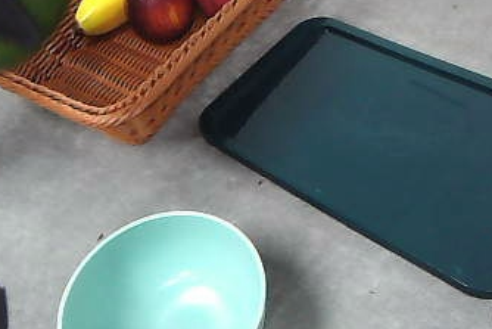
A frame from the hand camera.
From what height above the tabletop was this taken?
The camera is 37.7 centimetres above the tabletop.
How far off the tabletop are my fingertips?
The tool tip's height over the tabletop is 26.7 centimetres.
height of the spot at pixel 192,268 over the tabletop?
Relative to the tabletop, the height of the spot at pixel 192,268 is 1.8 centimetres.
